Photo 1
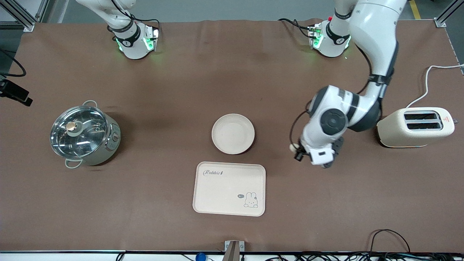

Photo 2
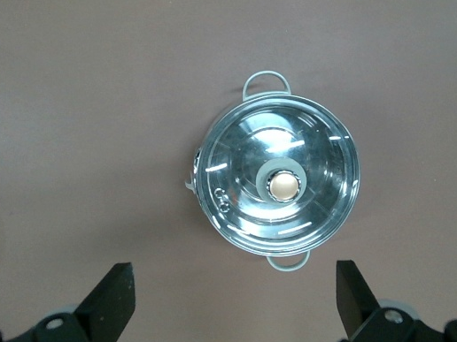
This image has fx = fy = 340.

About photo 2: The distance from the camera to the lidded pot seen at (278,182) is 45 centimetres.
